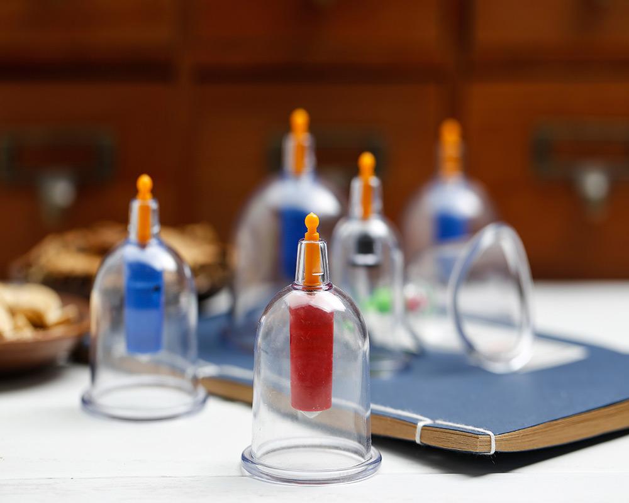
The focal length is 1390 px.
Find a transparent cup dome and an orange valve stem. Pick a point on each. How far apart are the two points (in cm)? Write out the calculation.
Transparent cup dome: at (311, 383), depth ≈ 47.1 cm
Orange valve stem: at (312, 253), depth ≈ 47.2 cm
Gap across the image ≈ 4.4 cm
Depth gap = 47.2 − 47.1 = 0.1 cm
Total distance = √(gap across the image² + depth gap²) = √(4.4² + 0.1²) = 4.4 cm
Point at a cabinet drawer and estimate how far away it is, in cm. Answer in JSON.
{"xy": [335, 131], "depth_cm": 92.4}
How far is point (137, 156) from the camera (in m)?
0.918
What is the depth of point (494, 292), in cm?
65.9
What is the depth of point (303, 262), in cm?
47.6
